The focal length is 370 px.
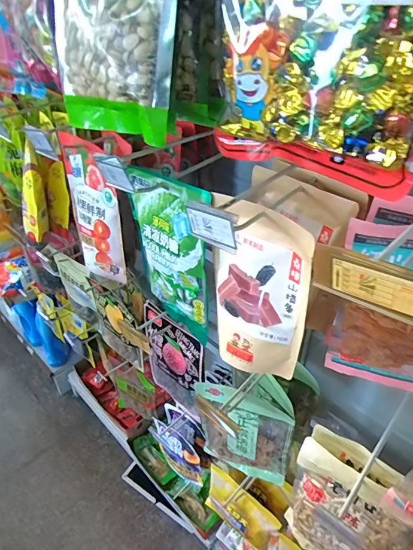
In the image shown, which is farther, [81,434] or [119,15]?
[81,434]

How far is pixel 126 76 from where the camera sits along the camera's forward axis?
32.5 cm

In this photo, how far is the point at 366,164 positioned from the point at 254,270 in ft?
0.62

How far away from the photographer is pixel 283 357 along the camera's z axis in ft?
1.60

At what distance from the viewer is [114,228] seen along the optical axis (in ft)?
2.04

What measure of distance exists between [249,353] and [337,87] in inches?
13.42

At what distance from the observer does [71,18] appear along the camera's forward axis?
1.155 feet

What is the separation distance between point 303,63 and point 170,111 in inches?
5.26

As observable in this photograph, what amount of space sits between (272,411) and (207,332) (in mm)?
179

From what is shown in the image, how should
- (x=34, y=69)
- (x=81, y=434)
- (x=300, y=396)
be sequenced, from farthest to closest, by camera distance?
(x=81, y=434) > (x=300, y=396) > (x=34, y=69)

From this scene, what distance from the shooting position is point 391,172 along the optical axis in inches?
11.05

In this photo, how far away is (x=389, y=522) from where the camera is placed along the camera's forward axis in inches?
20.47

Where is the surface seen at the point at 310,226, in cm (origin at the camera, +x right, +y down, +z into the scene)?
(13.2, -6.2, 46.3)

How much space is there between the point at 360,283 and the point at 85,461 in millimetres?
1747

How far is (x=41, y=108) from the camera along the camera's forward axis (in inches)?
28.57

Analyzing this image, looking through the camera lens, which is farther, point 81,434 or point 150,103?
point 81,434

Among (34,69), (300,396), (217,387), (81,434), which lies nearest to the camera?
(34,69)

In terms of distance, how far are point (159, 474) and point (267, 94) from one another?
1.41 meters

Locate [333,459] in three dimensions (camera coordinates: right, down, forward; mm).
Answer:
(190, 276, 546)

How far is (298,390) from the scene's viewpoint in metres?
0.70

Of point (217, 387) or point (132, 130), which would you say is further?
point (217, 387)

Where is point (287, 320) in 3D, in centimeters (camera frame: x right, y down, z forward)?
(9.9, 5.6, 45.2)

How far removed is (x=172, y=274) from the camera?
1.808 ft
